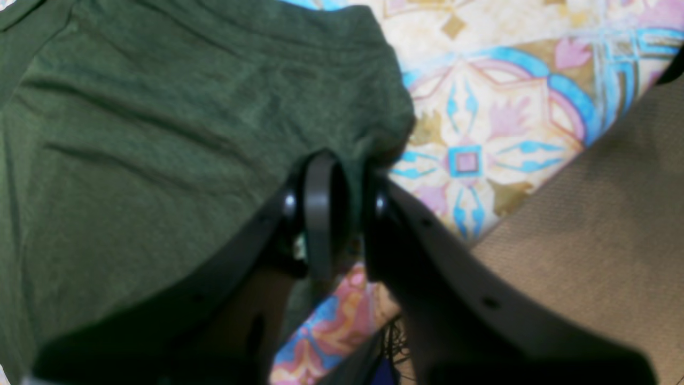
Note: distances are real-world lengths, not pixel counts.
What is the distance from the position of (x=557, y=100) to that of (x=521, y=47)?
2.4cm

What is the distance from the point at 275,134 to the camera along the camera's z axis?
14.4 cm

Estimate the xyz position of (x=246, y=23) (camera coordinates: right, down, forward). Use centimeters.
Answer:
(-4.7, -8.4, 14.4)

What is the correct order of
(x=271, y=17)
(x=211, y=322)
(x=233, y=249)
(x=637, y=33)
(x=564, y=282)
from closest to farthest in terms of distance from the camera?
(x=211, y=322)
(x=233, y=249)
(x=637, y=33)
(x=271, y=17)
(x=564, y=282)

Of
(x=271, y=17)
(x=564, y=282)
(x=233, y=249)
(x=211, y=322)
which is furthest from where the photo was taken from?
(x=564, y=282)

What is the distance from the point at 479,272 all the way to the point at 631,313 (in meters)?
0.908

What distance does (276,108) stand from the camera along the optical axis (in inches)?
5.64

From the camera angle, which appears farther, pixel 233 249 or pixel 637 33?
pixel 637 33

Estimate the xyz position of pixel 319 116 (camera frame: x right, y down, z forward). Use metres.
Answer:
(-0.010, -0.034, 0.133)

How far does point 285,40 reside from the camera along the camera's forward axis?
0.450 feet

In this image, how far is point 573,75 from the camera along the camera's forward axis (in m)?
0.104

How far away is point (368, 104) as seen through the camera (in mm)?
120

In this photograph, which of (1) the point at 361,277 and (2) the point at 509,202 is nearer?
(2) the point at 509,202

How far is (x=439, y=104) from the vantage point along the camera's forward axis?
0.124 meters

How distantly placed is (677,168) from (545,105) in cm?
80.3

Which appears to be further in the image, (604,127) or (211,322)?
(604,127)

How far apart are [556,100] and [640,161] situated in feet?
2.542

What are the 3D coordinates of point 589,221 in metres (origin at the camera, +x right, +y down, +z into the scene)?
(0.575, 0.067, 0.675)

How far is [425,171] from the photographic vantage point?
0.426 ft

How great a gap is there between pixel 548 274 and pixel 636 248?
185 mm

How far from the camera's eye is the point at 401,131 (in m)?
0.121

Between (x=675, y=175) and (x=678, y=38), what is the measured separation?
0.789 m

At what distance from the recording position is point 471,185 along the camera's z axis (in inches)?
4.84
